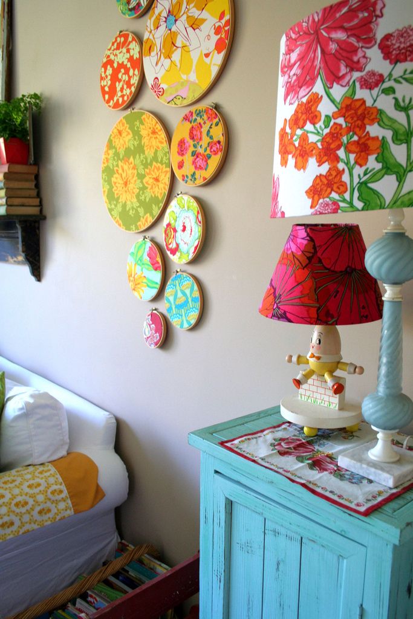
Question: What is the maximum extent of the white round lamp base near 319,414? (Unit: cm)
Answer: 13cm

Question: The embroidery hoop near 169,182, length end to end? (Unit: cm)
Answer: 29cm

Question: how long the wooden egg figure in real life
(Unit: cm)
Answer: 19cm

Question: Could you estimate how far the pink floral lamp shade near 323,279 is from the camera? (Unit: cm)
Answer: 126cm

